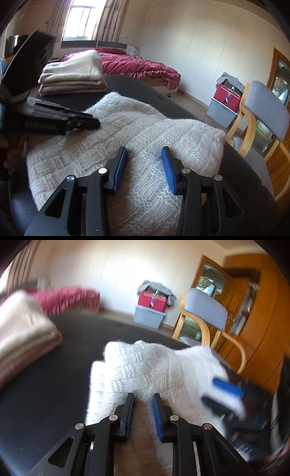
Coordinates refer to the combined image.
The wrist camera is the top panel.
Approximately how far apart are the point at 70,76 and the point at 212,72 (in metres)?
2.43

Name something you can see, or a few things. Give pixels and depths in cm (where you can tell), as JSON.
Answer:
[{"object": "red cover", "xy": [136, 67], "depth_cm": 110.7}, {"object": "grey-cushioned wooden chair", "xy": [268, 109]}]

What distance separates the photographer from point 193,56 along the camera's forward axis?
79.61 inches

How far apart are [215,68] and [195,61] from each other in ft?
1.57

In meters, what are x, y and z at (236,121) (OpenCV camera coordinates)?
(0.580, 0.005, 0.510)

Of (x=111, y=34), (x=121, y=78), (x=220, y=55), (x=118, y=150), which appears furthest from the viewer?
(x=111, y=34)

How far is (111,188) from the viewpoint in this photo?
0.06 metres

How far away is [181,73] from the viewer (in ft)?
7.86

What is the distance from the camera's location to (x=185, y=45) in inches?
81.78

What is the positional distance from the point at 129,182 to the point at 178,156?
0.06 metres

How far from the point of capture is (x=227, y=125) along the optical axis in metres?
1.57

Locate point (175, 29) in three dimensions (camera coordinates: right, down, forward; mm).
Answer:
(837, -2334, 2060)

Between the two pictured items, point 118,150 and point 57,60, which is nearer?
point 118,150

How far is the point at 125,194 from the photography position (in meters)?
0.08

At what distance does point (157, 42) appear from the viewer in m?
2.59

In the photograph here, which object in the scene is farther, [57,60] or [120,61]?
[57,60]

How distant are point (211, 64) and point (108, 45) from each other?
8.458ft

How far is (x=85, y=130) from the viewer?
0.426 ft
